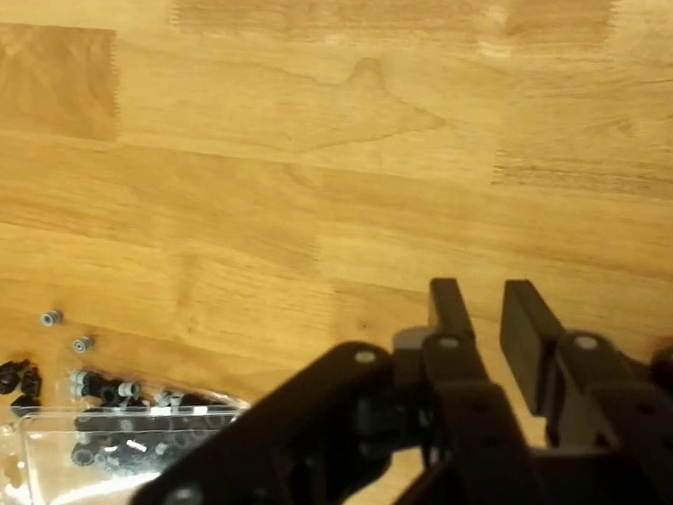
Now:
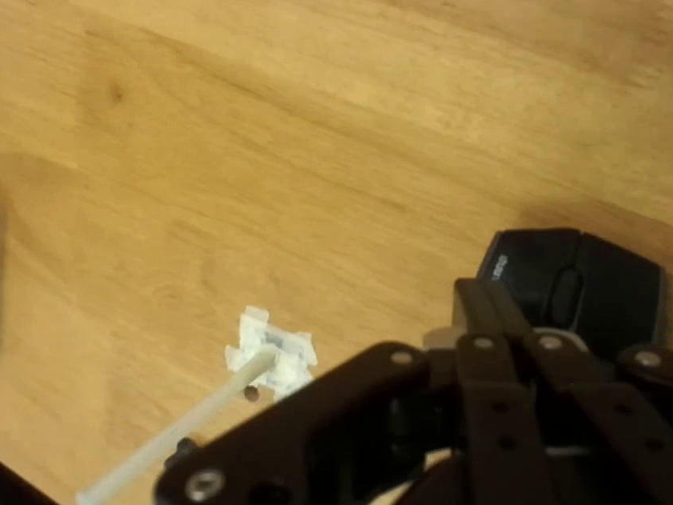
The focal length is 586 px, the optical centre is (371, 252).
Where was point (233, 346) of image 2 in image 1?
hidden
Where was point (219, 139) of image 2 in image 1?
hidden
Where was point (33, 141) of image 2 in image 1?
[293, 360]
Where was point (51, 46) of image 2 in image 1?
[305, 301]
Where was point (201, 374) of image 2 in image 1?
hidden
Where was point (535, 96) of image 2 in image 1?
[651, 297]
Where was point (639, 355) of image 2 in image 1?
on the gripper
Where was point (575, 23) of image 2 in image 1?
[667, 261]
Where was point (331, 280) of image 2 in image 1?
hidden
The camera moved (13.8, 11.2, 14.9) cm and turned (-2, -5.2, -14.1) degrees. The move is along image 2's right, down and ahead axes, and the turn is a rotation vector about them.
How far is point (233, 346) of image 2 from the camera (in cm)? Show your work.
In image 1: hidden, so can't triangulate
Depth ≈ 27.8 cm
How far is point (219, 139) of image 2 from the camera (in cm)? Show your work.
In image 1: hidden, so can't triangulate
Depth ≈ 25.2 cm
